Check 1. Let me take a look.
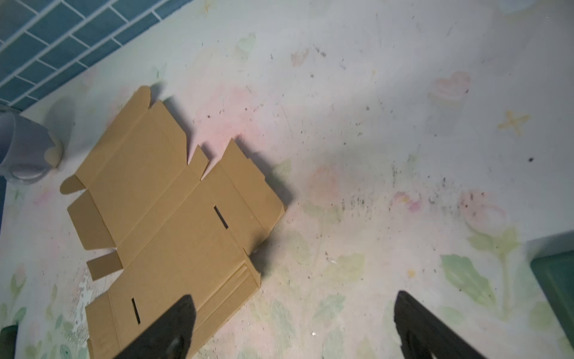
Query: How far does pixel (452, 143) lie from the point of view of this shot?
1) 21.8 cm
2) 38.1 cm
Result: 1
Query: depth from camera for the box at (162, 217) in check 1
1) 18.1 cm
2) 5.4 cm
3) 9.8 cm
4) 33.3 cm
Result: 4
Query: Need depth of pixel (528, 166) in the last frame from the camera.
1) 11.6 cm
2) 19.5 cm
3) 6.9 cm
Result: 2
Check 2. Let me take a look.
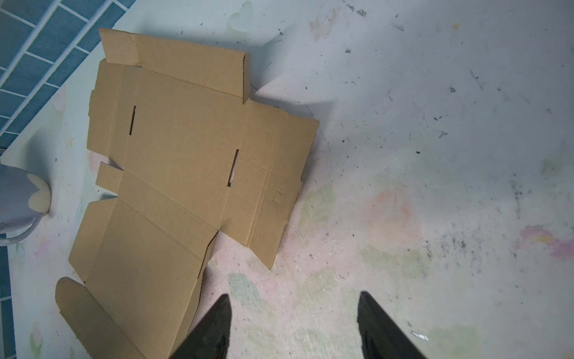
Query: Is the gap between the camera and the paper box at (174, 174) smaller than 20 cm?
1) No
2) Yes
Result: 1
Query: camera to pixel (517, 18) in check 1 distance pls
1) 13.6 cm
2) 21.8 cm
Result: 2
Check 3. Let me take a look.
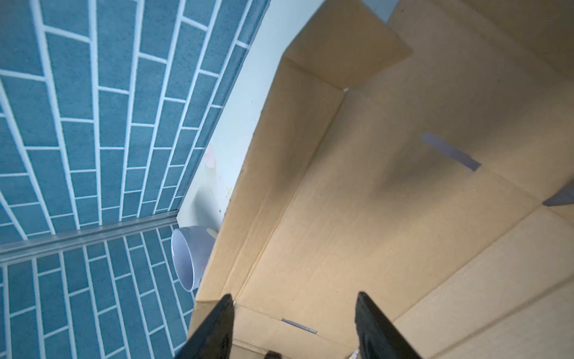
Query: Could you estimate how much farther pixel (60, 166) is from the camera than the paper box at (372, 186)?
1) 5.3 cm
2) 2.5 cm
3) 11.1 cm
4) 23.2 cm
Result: 4
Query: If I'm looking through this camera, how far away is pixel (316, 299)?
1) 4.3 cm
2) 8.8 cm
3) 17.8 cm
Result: 3
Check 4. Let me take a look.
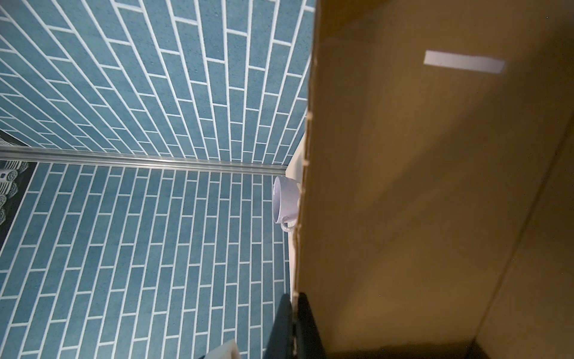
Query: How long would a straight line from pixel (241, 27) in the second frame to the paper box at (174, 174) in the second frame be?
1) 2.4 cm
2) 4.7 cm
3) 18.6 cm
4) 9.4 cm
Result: 3
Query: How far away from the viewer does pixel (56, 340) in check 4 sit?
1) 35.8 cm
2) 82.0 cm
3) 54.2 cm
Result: 3
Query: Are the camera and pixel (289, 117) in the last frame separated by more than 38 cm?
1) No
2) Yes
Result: 2
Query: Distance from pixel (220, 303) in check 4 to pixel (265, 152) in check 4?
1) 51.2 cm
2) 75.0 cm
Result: 1
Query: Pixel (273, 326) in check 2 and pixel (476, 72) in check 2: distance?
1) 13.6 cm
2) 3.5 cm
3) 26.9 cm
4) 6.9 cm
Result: 3
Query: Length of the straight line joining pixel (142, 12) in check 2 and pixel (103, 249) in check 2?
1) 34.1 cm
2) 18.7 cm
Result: 1
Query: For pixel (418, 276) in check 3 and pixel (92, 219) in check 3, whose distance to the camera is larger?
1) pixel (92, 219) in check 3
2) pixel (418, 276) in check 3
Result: 1
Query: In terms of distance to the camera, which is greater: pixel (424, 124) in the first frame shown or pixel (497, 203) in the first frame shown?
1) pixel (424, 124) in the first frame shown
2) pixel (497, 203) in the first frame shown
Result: 1
